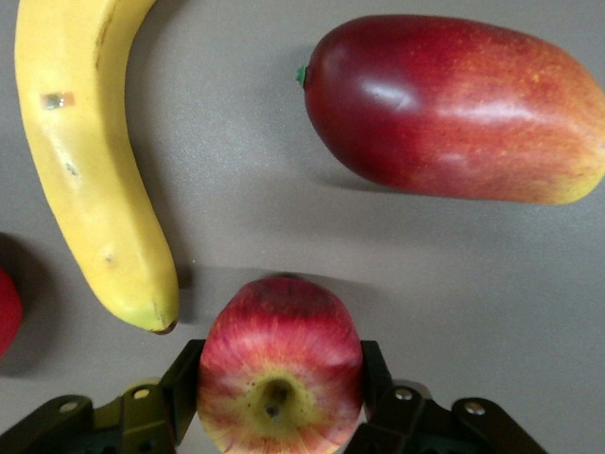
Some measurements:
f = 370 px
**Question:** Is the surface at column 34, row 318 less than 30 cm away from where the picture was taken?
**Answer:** yes

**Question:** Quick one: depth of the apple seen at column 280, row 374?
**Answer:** approx. 12.7 cm

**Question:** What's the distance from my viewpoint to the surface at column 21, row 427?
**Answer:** approx. 9.6 cm

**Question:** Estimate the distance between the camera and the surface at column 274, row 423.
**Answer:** approx. 13.1 cm

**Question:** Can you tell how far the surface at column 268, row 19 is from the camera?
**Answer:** approx. 16.8 cm

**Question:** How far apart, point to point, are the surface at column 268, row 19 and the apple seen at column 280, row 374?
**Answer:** approx. 15.3 cm

